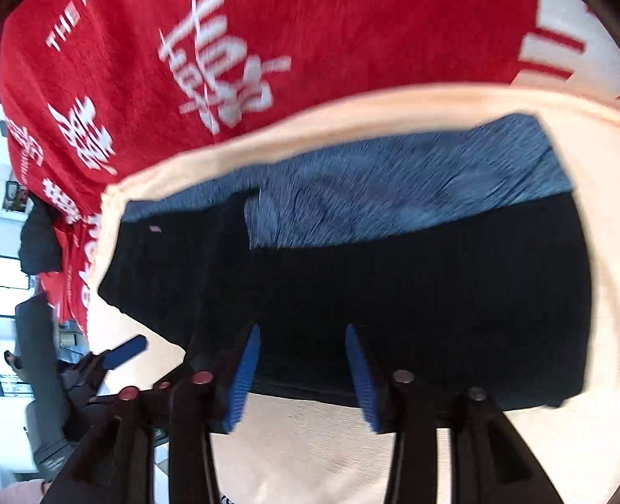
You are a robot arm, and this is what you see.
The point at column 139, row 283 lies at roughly 30.3 centimetres from the camera.
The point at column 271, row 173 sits 21.1 centimetres from the camera.
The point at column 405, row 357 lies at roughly 12.7 centimetres from the camera.
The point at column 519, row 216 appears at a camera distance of 11.8 centimetres.
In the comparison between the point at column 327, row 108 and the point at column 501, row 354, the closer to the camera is the point at column 501, row 354.
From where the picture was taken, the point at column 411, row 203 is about 15.0 centimetres away.
